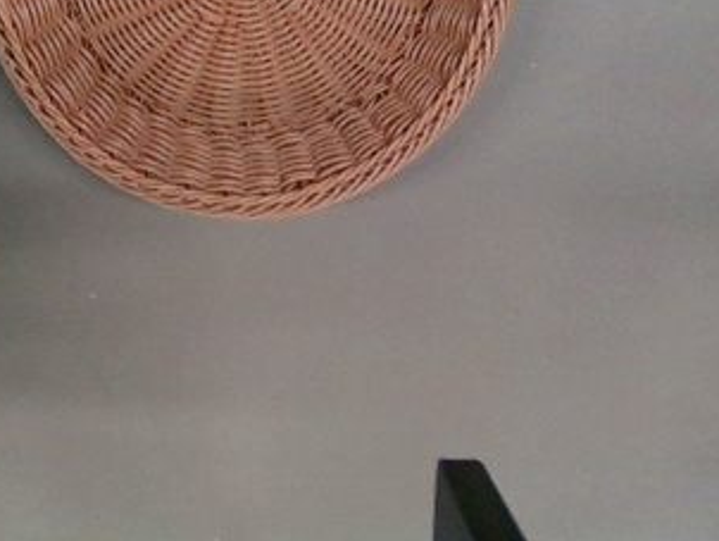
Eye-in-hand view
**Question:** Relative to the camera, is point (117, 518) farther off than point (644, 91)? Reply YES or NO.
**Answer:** YES

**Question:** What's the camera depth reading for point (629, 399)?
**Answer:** 66.7 cm

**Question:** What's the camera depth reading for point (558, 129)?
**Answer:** 58.6 cm

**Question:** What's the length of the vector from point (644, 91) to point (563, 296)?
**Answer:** 14.2 cm

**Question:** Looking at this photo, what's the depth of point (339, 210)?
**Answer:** 59.6 cm

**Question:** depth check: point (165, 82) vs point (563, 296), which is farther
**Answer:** Point (563, 296)

